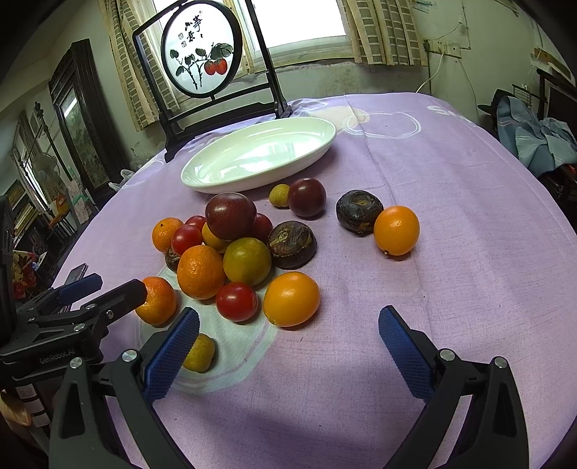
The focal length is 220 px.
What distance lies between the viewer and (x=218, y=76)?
1.330ft

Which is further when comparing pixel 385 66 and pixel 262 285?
pixel 385 66

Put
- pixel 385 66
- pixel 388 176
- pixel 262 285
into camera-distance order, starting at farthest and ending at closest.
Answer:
1. pixel 385 66
2. pixel 388 176
3. pixel 262 285

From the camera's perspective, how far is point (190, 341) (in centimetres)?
9.5

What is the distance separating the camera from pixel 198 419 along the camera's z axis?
10.8 centimetres

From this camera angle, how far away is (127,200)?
0.41 m

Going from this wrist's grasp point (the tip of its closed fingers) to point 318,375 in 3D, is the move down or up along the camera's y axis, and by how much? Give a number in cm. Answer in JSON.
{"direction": "down", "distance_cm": 4.3}

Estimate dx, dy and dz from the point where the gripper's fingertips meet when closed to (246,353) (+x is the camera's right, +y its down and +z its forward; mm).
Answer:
(-31, 38, 11)

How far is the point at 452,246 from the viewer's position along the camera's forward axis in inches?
5.99

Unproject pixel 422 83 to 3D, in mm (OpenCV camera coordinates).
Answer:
(660, -808, 733)

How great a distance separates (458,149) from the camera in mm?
242

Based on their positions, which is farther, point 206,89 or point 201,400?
point 206,89

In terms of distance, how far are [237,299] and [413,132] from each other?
1.195ft

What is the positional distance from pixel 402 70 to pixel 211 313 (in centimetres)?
122.8

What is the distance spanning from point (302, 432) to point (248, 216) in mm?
153

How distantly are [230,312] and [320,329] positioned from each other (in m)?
0.06

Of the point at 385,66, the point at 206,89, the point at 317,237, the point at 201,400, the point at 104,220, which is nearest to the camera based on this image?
the point at 201,400

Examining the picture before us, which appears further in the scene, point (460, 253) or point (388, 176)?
point (388, 176)

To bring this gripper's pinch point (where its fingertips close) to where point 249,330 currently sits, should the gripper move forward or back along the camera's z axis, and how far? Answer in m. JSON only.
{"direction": "forward", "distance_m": 0.024}

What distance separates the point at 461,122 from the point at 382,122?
187 mm

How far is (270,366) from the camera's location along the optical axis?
0.13 metres

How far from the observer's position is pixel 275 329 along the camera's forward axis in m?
0.15

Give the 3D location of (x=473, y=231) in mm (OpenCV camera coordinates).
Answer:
(170, -14, 153)

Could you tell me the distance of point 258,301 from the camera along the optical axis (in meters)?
0.15

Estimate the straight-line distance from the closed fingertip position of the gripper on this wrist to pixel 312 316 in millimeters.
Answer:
28

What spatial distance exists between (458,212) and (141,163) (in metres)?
1.81

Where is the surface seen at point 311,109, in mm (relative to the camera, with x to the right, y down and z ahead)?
(56, -345, 485)
